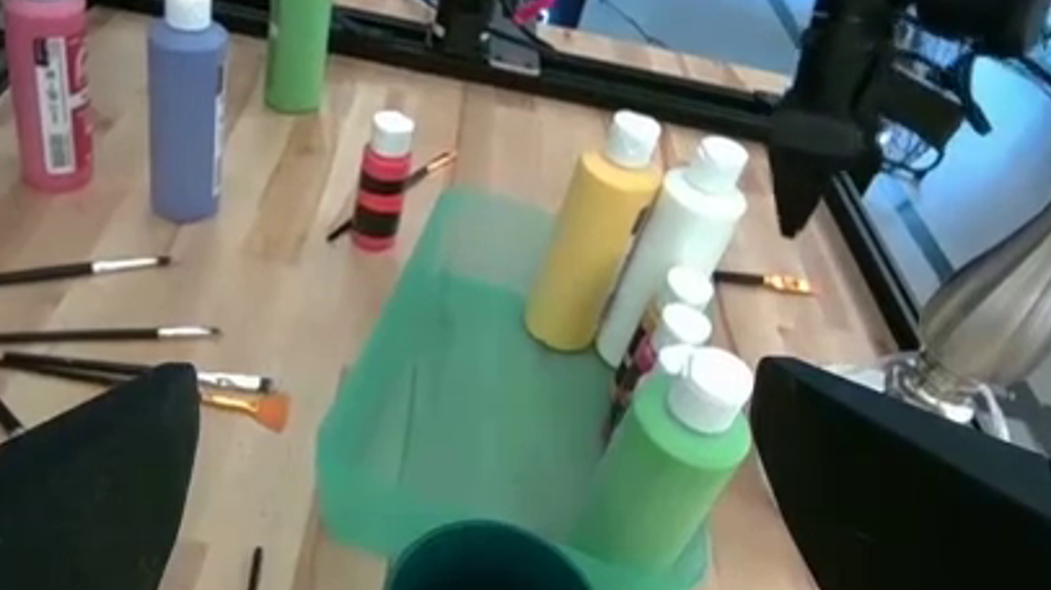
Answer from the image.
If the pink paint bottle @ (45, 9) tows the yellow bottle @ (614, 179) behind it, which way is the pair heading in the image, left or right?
Left
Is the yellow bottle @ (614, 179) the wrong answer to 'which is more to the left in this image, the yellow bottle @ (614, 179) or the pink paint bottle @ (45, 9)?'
Yes
